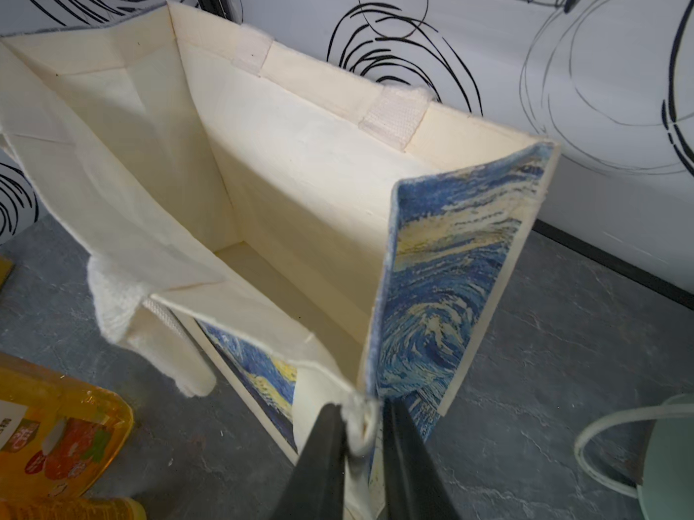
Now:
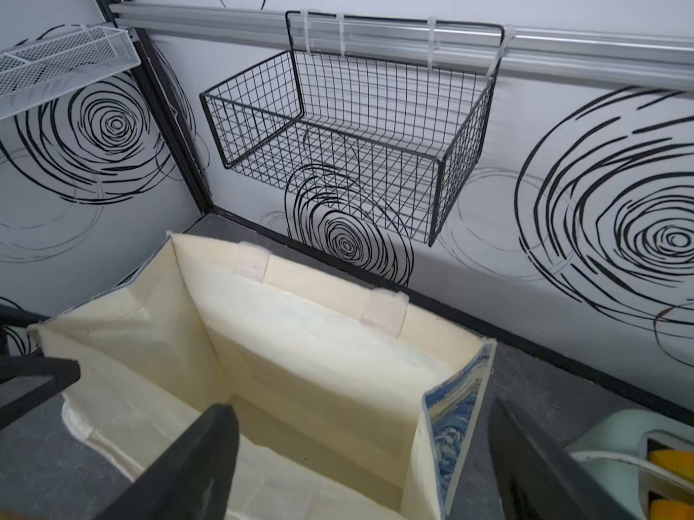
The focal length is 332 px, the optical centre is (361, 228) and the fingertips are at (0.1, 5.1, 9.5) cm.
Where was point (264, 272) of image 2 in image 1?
[263, 62]
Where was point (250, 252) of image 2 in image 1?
[250, 36]
